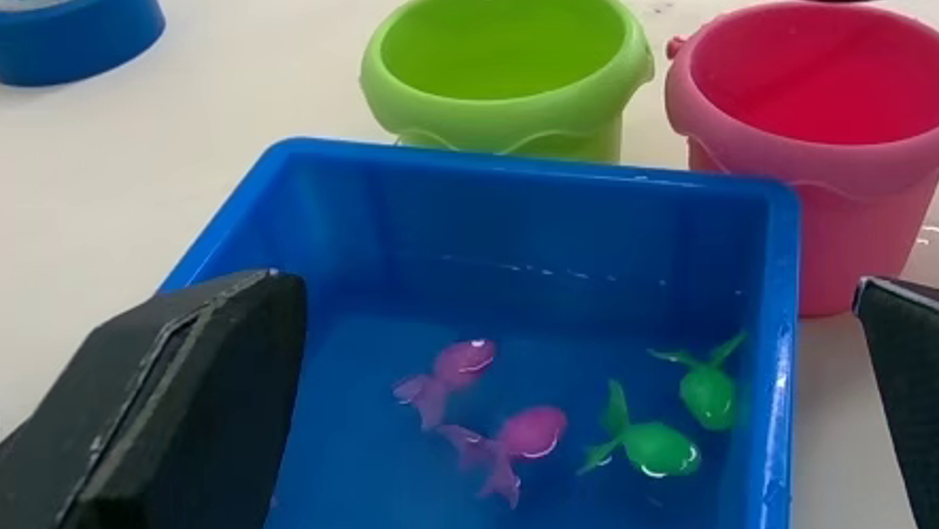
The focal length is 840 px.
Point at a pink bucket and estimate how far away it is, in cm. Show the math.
Pixel: (846, 105)
Edges: (750, 8), (918, 230)
Size in the image = sqrt((918 - 750)**2 + (230 - 8)**2) = 278 px
True size ~ 11.7 cm
Depth = focal length * true size / size in the image = 840 * 11.7 / 278 = 35.4 cm
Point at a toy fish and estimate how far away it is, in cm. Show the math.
Pixel: (459, 362)
Edges: (415, 407), (491, 344)
Size in the image = sqrt((491 - 415)**2 + (407 - 344)**2) = 99 px
True size ~ 3.8 cm
Depth = focal length * true size / size in the image = 840 * 3.8 / 99 = 32.2 cm
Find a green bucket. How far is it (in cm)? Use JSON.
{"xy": [525, 73], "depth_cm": 40.1}
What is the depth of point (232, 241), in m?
0.29
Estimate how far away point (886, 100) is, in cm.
35.7
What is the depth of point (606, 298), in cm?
31.1
